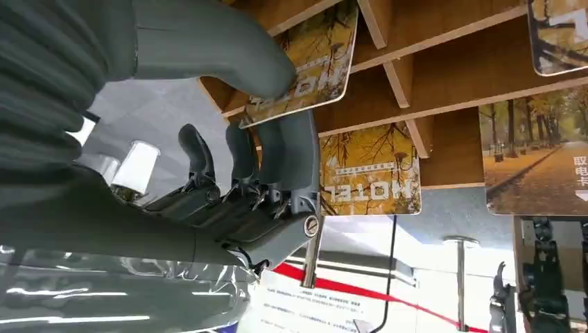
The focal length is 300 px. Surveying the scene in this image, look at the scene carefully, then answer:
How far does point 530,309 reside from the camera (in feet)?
4.907
